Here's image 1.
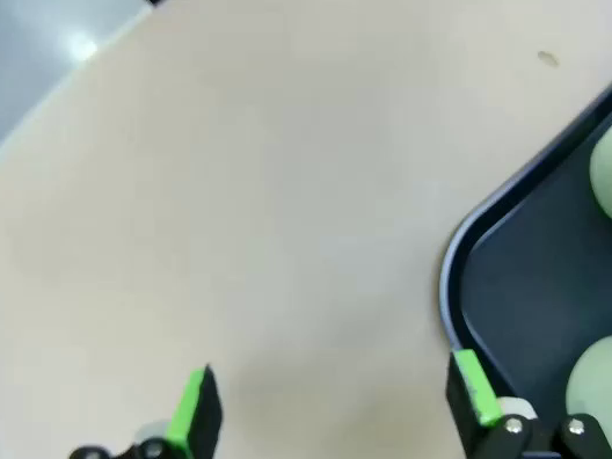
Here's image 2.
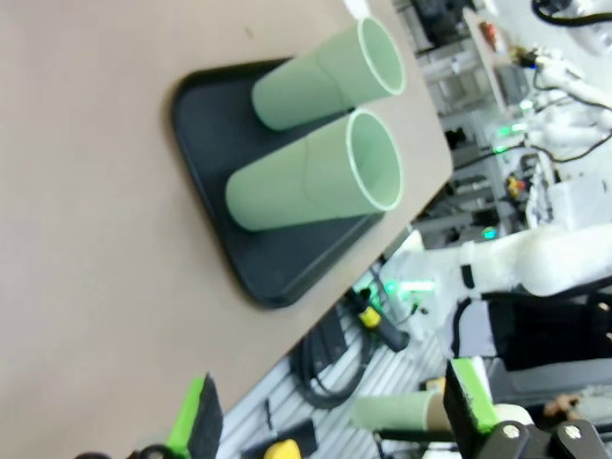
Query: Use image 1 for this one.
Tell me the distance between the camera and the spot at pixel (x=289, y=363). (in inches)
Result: Approximately 9.3 in
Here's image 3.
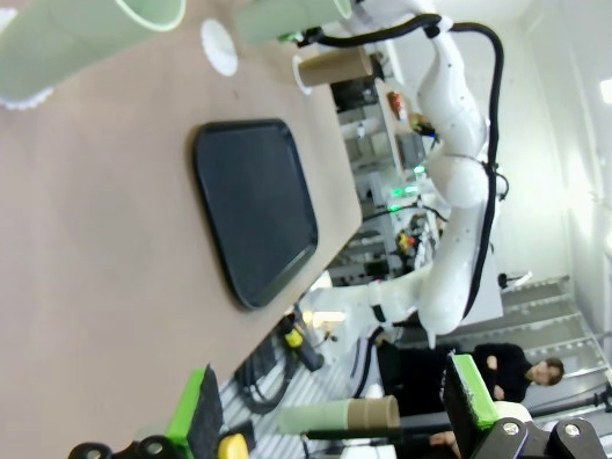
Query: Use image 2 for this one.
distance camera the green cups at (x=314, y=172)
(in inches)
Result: Approximately 13.2 in
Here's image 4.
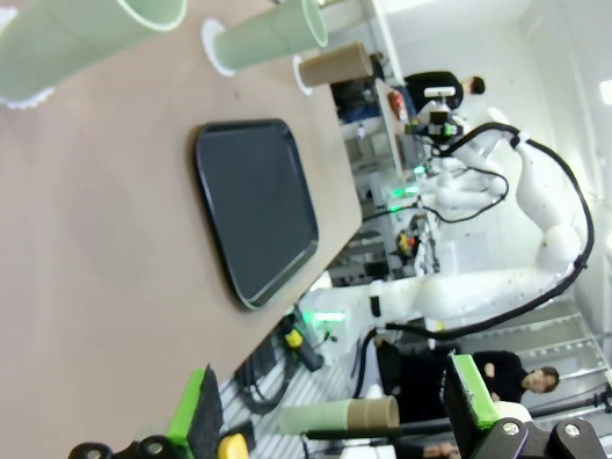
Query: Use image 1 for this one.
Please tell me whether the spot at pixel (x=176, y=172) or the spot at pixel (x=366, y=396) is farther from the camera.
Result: The spot at pixel (x=176, y=172)
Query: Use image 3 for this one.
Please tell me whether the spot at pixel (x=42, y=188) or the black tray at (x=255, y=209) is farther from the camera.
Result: The black tray at (x=255, y=209)
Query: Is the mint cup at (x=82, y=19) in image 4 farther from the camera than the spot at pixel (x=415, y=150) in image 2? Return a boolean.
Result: False
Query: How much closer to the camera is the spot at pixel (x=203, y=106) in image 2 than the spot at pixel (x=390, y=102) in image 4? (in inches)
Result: 75.7 in
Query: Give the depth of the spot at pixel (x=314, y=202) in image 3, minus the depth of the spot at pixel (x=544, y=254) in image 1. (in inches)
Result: 25.9 in
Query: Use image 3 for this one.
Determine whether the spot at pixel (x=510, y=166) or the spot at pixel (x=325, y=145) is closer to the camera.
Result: The spot at pixel (x=325, y=145)
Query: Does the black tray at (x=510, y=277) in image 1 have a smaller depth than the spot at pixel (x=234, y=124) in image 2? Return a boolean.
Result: True
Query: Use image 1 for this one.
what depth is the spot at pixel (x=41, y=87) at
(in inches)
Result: Approximately 56.4 in
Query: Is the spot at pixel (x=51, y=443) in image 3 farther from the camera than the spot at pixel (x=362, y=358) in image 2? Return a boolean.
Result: False
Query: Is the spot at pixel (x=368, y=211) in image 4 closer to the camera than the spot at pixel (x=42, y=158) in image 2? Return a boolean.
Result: False
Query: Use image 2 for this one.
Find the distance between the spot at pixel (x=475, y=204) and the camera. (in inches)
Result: Approximately 99.0 in
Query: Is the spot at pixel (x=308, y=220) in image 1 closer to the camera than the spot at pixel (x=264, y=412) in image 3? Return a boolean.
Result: True
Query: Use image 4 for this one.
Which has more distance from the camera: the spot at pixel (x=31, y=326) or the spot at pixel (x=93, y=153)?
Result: The spot at pixel (x=93, y=153)
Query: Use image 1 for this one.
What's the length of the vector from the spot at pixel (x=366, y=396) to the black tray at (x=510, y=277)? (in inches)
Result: Approximately 4.2 in
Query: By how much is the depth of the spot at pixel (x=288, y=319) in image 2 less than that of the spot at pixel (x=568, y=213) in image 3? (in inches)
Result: 149.4 in
